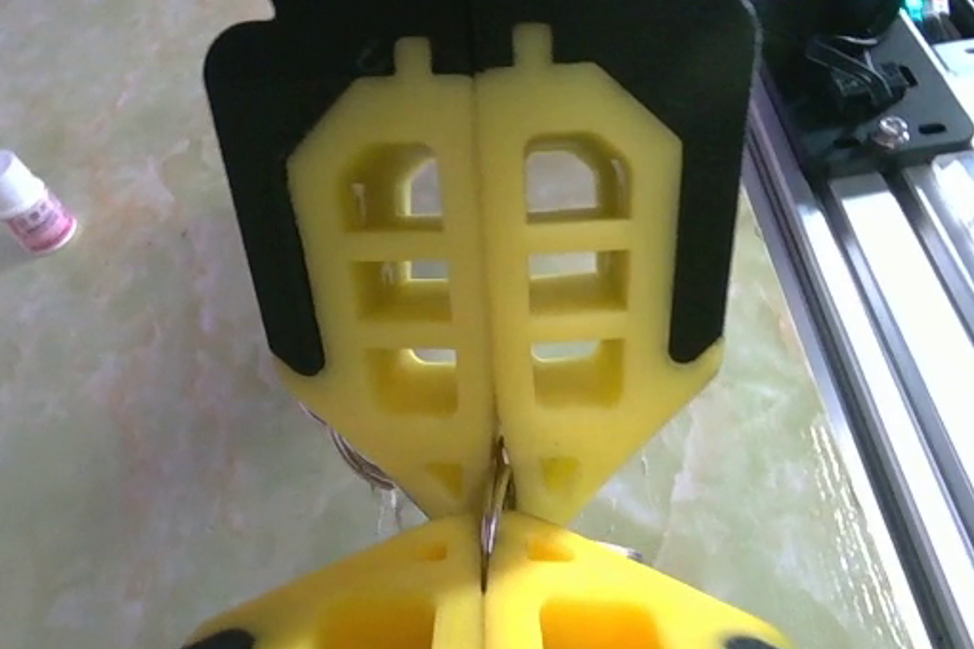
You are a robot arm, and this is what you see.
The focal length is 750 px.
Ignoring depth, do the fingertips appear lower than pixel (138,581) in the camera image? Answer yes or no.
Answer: no
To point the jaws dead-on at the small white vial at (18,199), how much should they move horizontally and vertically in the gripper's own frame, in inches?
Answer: left 9.0; down 3.1
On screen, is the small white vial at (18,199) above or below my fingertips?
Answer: above
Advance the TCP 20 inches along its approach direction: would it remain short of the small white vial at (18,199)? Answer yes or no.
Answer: no
